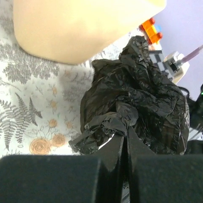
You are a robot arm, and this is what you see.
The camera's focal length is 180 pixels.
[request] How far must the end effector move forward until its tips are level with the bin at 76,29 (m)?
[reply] 0.227 m
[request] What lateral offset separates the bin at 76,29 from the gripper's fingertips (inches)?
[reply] left 3.7 in
